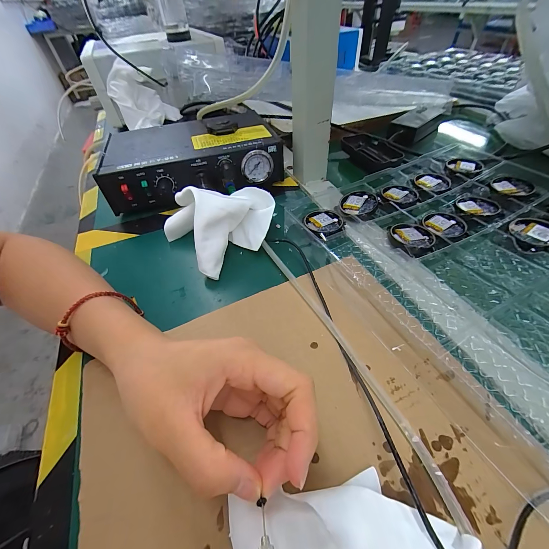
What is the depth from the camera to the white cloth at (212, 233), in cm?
29.2
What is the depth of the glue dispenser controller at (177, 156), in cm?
38.8
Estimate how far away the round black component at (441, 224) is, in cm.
30.4
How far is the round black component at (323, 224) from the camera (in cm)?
31.0
